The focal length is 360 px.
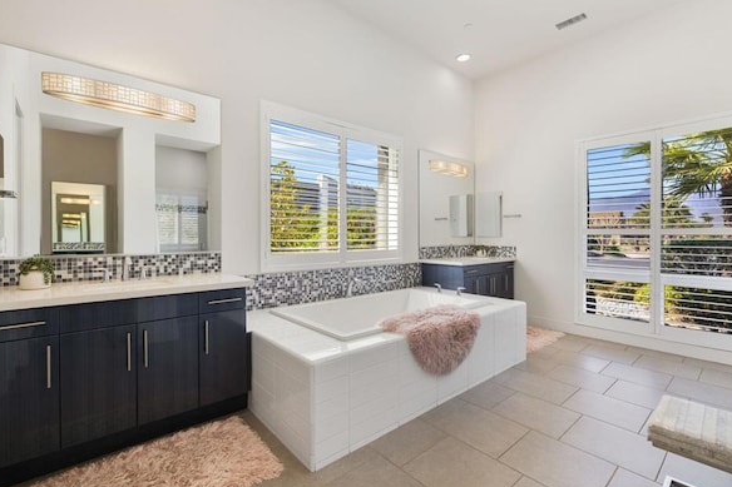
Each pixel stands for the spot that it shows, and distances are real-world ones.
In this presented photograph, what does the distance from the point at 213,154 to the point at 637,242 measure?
4470 millimetres

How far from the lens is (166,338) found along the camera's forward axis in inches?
84.5

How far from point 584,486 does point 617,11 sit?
452cm

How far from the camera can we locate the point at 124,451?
204 centimetres

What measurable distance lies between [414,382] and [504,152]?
3.90 metres

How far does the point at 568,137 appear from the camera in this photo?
4.53 meters

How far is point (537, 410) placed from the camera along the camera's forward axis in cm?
258

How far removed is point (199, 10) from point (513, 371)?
13.2ft

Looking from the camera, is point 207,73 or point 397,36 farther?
point 397,36

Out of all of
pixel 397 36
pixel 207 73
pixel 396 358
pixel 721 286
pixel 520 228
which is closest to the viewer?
pixel 396 358

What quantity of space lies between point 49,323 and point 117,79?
166 centimetres

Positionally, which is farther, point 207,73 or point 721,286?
point 721,286

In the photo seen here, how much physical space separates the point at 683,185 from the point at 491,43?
2652 mm

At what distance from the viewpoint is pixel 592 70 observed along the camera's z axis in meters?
4.32

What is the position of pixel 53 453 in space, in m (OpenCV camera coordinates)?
(-1.61, 1.08, 1.86)

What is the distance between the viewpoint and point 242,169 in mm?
3018

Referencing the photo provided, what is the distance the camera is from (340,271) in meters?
3.74

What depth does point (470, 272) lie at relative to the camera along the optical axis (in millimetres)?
4372

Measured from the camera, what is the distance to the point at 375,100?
4.06 metres

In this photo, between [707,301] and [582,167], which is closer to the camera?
[707,301]

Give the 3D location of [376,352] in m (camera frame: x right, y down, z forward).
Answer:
(0.07, 0.67, 2.23)

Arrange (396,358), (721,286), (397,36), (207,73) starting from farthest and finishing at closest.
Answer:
(397,36) > (721,286) > (207,73) > (396,358)

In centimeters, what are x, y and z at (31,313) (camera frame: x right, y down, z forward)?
(-163, 34, 175)
